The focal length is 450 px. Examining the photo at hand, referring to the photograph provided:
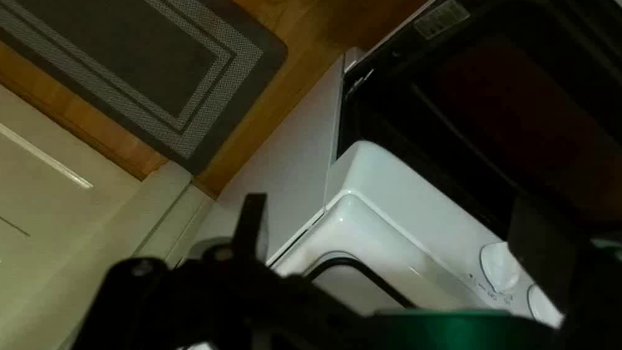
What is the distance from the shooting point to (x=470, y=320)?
0.314ft

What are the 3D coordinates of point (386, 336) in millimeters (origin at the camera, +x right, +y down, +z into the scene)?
(13, 28, 79)

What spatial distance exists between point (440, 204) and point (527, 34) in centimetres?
30.6

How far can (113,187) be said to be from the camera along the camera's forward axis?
4.165 ft

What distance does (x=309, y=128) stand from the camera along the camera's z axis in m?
0.808

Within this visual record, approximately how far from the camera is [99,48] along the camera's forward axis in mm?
1208

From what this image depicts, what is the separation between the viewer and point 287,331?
8.6 centimetres

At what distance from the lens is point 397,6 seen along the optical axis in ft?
3.839

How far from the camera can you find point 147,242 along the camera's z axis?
1047 millimetres

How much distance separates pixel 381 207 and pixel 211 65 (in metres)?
0.934

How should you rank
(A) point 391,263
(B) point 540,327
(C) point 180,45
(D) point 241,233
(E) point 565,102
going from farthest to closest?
(C) point 180,45 > (E) point 565,102 > (A) point 391,263 > (D) point 241,233 > (B) point 540,327

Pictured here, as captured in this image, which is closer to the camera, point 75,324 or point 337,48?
point 75,324

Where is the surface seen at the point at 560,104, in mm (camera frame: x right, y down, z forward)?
(359, -103, 658)

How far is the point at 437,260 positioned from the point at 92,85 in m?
1.162

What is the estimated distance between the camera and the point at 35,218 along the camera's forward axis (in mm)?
1050

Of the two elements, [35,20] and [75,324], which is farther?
[35,20]

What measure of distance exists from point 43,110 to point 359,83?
3.244 feet
